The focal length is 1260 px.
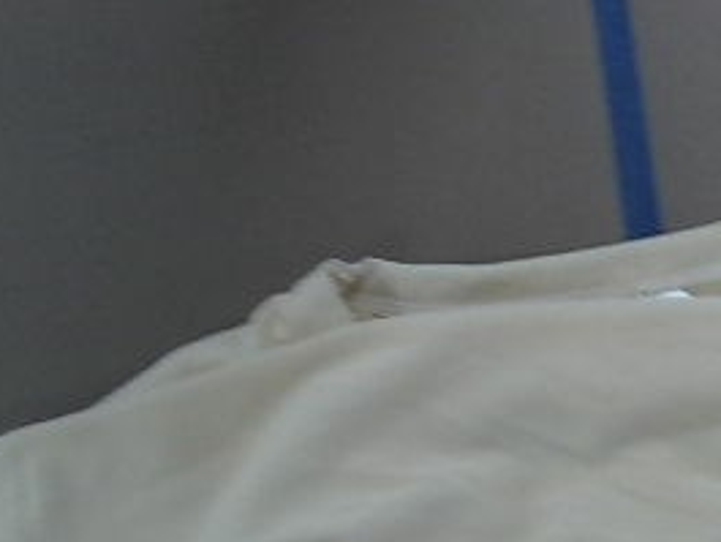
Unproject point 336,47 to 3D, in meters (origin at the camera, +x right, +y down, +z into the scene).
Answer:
(-0.007, -0.065, 0.378)

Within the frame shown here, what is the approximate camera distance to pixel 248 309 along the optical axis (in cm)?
36.2

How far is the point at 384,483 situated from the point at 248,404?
46 millimetres

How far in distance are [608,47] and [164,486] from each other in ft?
0.570

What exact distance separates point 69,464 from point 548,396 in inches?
5.44

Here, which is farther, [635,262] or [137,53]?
[137,53]

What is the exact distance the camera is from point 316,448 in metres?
0.341

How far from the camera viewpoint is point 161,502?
35.0cm

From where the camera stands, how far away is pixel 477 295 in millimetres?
343

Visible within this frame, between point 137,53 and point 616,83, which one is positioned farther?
point 137,53

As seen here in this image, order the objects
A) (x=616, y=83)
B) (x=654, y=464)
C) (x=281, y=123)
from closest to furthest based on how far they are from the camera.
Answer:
(x=654, y=464), (x=616, y=83), (x=281, y=123)

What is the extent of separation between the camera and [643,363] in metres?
0.322

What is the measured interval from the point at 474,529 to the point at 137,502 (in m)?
0.097

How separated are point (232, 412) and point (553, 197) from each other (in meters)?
0.107

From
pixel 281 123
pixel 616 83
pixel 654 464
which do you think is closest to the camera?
pixel 654 464

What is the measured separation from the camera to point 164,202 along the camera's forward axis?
37.8 centimetres

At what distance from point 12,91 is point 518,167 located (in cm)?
16.3

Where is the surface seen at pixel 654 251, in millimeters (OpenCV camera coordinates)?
(78, -5, 333)

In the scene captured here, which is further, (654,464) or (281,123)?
(281,123)

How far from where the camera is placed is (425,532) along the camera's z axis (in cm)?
32.6

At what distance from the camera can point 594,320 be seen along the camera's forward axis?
0.330 metres

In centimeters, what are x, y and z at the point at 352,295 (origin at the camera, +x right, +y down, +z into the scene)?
(-0.2, 0.7, 35.4)

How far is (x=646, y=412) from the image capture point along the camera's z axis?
31.9 centimetres
